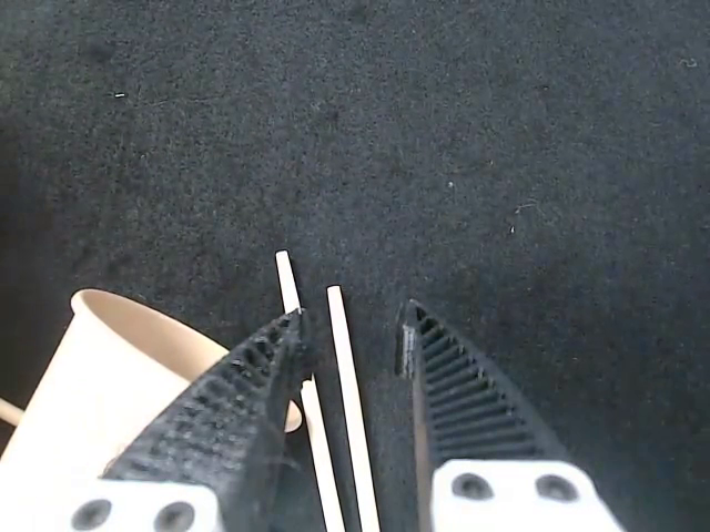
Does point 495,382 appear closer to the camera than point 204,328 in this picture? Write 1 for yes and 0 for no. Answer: 1
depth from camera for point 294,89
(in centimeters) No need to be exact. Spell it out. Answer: twenty-one centimetres
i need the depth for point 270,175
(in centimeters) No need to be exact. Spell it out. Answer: twenty centimetres
